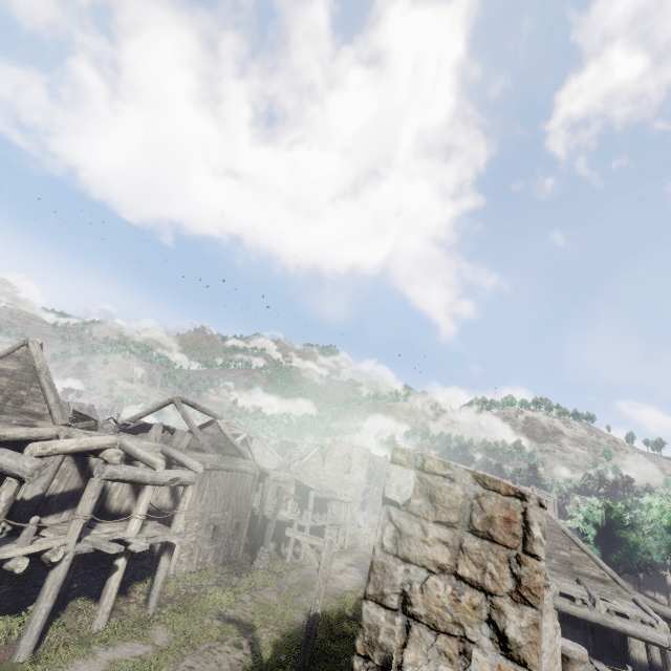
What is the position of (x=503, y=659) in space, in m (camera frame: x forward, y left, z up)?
(2.41, -1.21, -2.33)

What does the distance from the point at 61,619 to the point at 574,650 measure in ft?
46.8

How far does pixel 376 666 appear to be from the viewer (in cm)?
253

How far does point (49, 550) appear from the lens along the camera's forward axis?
9484 millimetres

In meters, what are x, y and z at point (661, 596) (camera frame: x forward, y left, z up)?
(32.88, -31.90, -25.53)

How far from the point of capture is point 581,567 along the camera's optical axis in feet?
55.8

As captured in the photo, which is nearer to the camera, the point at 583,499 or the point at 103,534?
the point at 103,534

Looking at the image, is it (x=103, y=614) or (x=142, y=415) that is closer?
(x=103, y=614)

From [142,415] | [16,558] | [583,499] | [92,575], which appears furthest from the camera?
[583,499]

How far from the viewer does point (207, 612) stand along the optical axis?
13.7 metres

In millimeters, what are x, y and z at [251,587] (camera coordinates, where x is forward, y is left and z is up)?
(17328, 4359, -13023)

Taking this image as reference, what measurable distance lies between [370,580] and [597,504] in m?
34.3

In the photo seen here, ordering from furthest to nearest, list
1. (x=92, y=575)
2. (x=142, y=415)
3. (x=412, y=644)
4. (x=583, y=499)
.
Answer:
(x=583, y=499) → (x=142, y=415) → (x=92, y=575) → (x=412, y=644)

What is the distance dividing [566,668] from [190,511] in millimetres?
17136

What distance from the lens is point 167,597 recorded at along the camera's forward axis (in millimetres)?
14375

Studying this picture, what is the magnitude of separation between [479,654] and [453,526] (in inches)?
32.1

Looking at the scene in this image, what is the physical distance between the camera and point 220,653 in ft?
36.9

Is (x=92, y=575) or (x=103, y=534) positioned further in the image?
(x=92, y=575)

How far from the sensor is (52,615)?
35.6 ft

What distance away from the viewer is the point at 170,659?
1029 cm

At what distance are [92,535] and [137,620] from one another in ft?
12.5

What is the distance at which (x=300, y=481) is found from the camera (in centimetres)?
2967

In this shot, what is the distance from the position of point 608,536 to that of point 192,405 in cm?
3284
